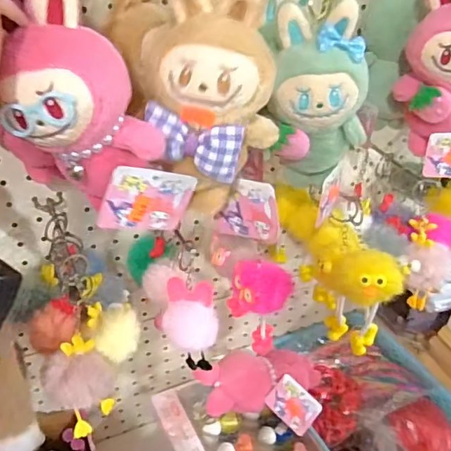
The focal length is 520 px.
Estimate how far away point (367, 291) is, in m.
0.489
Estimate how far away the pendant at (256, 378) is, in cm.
68.7
